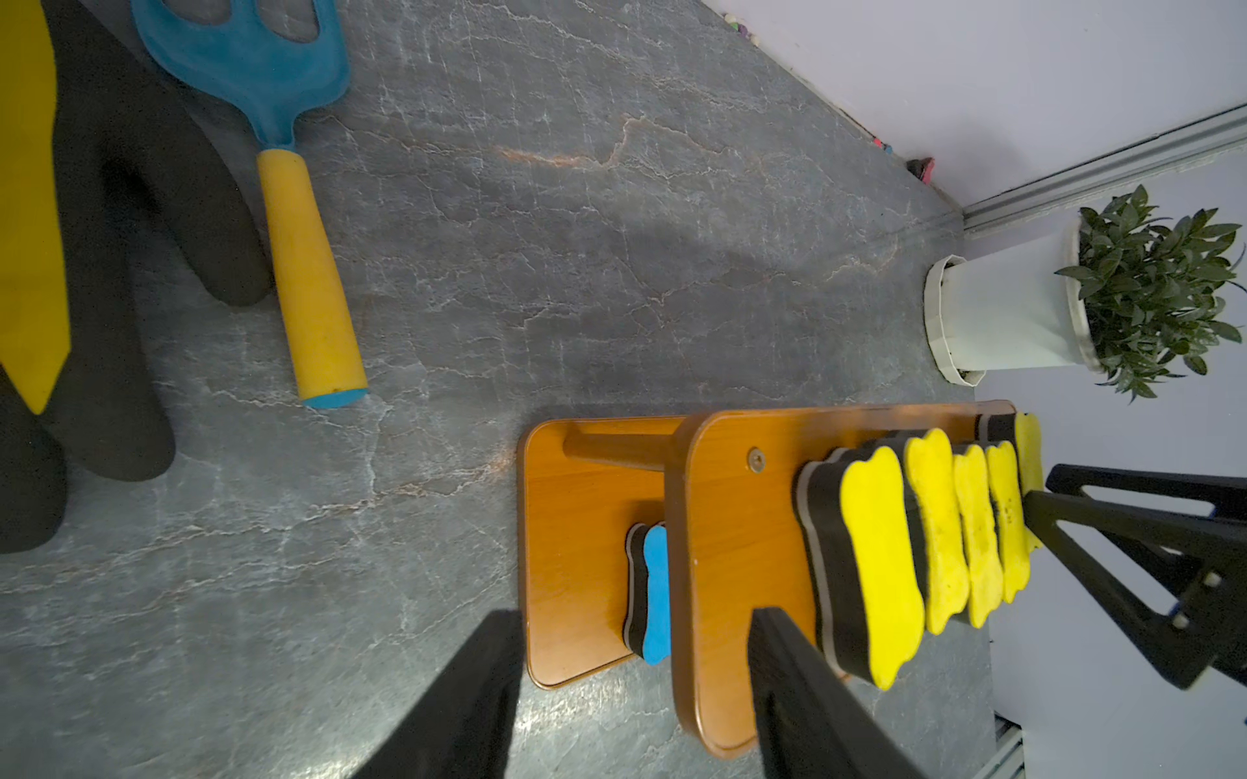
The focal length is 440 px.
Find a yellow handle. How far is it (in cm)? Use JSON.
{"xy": [327, 361], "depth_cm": 18.0}
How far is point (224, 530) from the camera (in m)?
0.176
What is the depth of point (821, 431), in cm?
16.4
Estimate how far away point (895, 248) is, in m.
0.521
